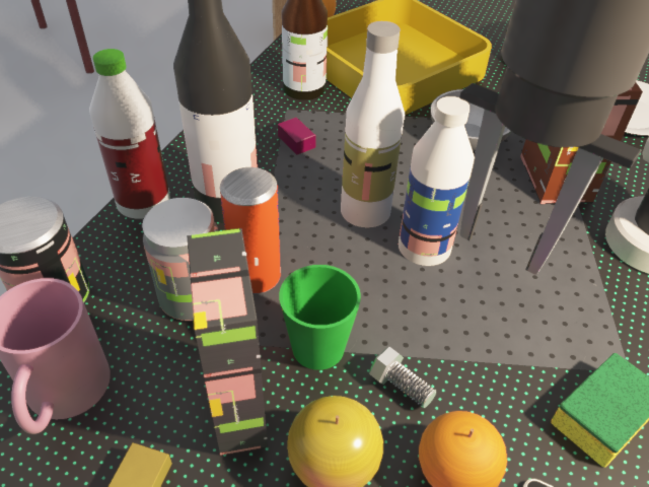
Give the depth of the block at pixel 296,136 relative to the camera. In cm, please. -> Approximately 81.7 centimetres
Can you tell me whether the mug at pixel 54,366 or the cup at pixel 319,306 is closer to the camera? -> The mug
The bottle at pixel 437,186 — depth? In cm, please. -> Approximately 61.5 centimetres
How far away does pixel 306,424 sit from the point where this was shot? In cm, please. -> Approximately 49.2 centimetres
Which has the larger distance to the camera, pixel 490,413 or pixel 137,40? -> Pixel 137,40
Which is closer: pixel 359,475, pixel 332,289? -> Pixel 359,475
Determine whether pixel 253,372 is positioned farther from the camera than pixel 393,125. (yes/no) -> No
distance from the block at pixel 296,136 to the mug at pixel 54,366? In cm, please. -> Approximately 43.2 centimetres
